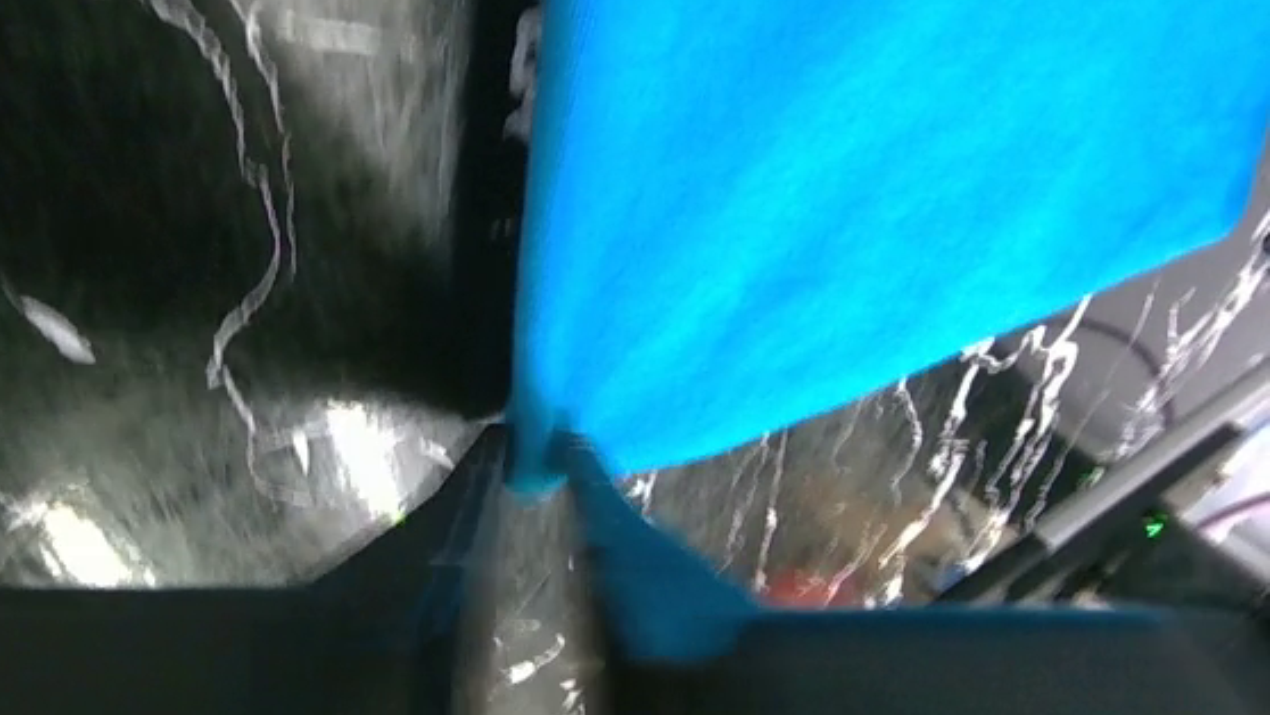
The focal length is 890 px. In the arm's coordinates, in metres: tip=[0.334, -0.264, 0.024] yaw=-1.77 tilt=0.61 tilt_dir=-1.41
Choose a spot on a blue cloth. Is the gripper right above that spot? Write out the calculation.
Blue cloth: at (909, 53)
Going straight down, the gripper lands at: (533, 451)
Offset right in the picture ≈ 0.068 m
Offset up in the picture ≈ 0.056 m
Picture right, in the arm's axes = (cos(yaw), sin(yaw)) = (cos(-1.77), sin(-1.77)) = (-0.198, -0.980)
Picture up, in the arm's axes = (-sin(yaw), cos(yaw)) = (0.980, -0.198)
Move = offset right × picture right + offset up × picture up = 0.068 × (-0.198, -0.980) + 0.056 × (0.980, -0.198) = (0.041, -0.078) m
Target = tip + move = (0.334, -0.264) + (0.041, -0.078) = (0.375, -0.342) m
Length of the move = √(0.041² + (-0.078)²) = 0.088 m
Lined up (within 0.02 m)? 0.088 ≥ 0.02, so no
